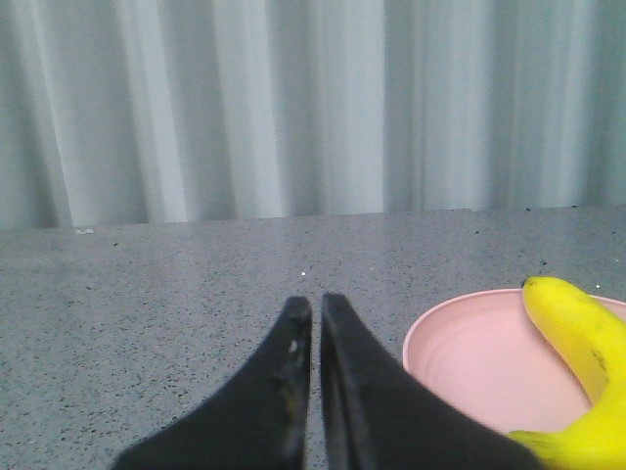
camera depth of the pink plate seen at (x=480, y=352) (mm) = 353
